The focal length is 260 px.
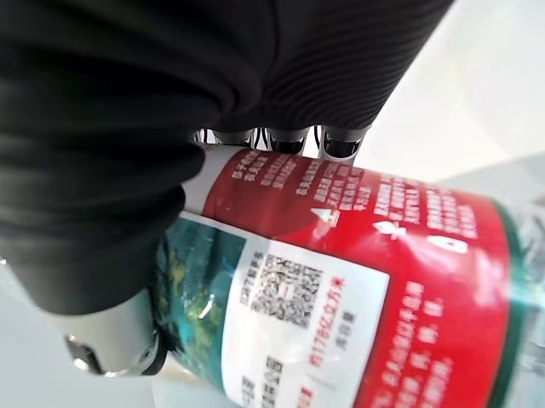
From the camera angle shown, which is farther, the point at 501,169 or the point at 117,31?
the point at 501,169

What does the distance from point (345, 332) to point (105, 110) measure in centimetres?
6.8

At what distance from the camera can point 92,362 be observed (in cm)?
7.5

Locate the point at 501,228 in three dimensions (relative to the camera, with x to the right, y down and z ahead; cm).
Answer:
(6.3, 0.4, 6.7)

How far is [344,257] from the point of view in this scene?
6.7 cm

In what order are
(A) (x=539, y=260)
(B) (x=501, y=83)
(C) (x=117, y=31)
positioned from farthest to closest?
(B) (x=501, y=83), (A) (x=539, y=260), (C) (x=117, y=31)

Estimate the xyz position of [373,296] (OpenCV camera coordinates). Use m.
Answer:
(0.027, 0.020, 0.064)

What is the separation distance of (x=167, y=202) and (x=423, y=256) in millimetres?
65

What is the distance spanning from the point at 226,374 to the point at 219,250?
0.036m

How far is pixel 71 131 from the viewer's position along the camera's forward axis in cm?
3.9

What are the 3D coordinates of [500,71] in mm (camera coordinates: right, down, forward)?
(148, -89, 156)

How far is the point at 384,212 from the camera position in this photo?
7.3cm

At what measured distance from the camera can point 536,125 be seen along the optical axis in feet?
0.477

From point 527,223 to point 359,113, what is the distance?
0.177ft

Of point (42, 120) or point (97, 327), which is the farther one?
point (97, 327)

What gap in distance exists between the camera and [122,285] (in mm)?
65

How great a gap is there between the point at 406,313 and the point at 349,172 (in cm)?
4.4

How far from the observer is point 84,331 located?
6.8 centimetres

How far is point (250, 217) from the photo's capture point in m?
0.077

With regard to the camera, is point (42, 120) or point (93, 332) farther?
point (93, 332)

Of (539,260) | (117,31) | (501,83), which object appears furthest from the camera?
(501,83)

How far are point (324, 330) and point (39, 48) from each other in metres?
0.075

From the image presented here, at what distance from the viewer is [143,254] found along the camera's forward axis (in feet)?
0.212
